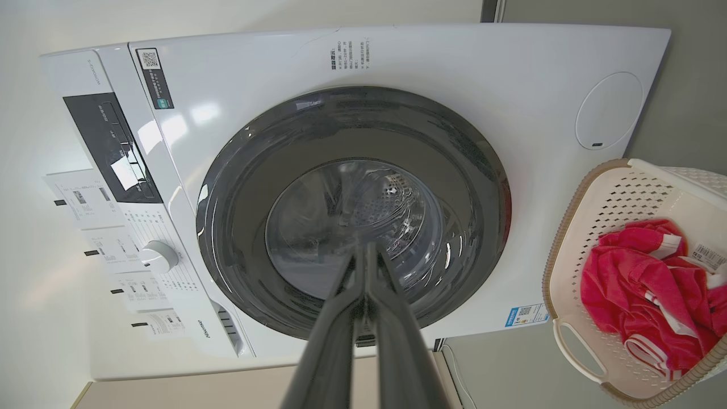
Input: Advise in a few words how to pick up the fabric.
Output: Pinch a loose fold and lift gently.
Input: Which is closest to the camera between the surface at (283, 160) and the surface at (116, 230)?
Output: The surface at (283, 160) sits closer.
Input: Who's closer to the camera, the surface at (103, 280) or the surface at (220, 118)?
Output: I'd say the surface at (220, 118).
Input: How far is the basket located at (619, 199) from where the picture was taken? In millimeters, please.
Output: Approximately 394mm.
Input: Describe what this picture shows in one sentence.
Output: A gripper points at the closed door of a white front-loading washing machine, with a basket of red and white fabric beside it, all seen sideways.
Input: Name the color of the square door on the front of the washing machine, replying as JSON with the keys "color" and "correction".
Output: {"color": "dark gray", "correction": "The door is round, not square."}
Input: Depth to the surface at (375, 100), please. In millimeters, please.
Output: 324mm or so.
